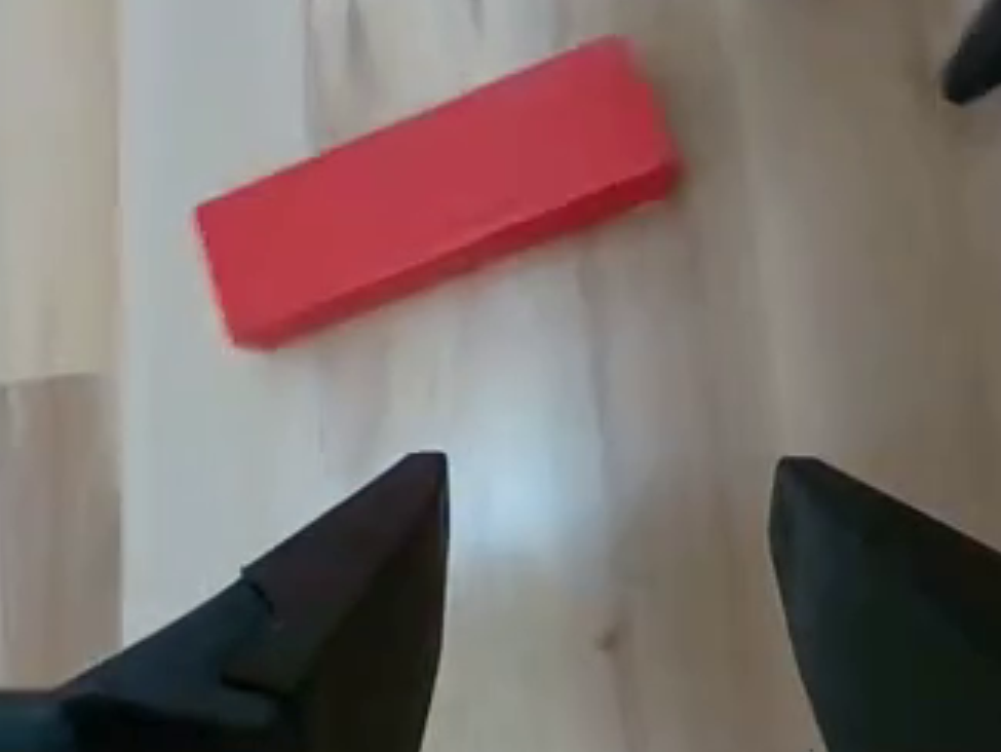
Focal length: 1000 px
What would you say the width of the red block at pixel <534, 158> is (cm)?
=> 3.0
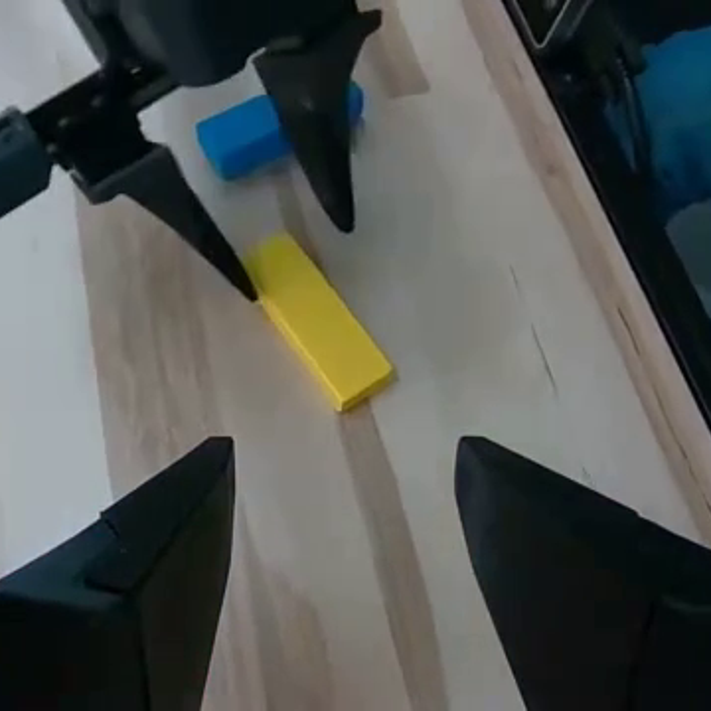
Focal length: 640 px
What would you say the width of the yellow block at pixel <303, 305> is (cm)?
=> 2.8
